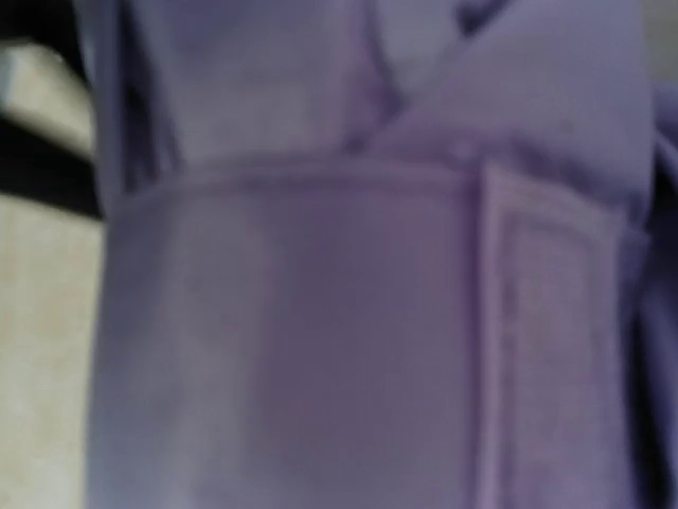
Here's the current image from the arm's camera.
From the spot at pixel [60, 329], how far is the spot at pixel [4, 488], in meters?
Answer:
0.081
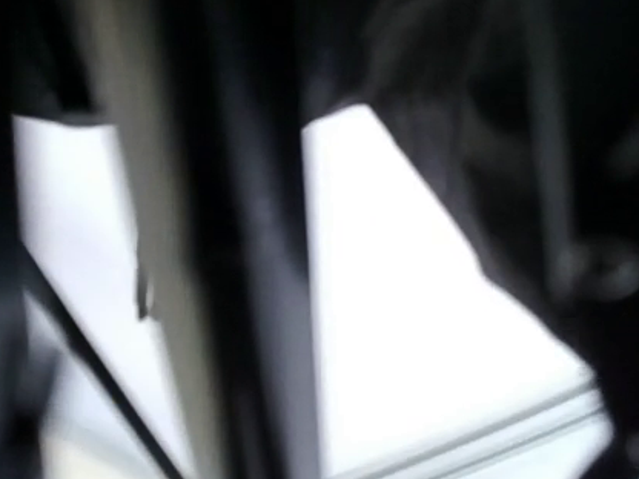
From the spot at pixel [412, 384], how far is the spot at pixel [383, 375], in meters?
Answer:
0.025
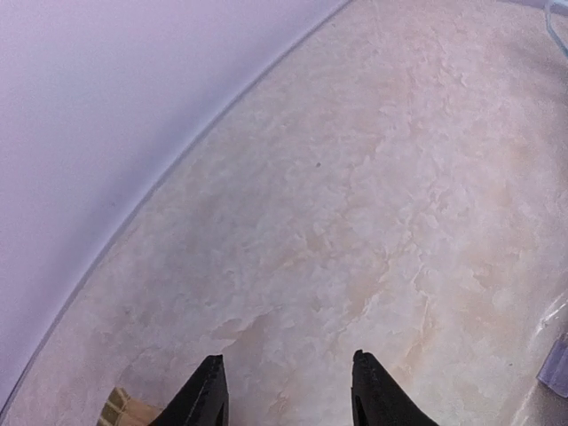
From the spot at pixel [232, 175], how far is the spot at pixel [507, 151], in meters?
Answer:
0.273
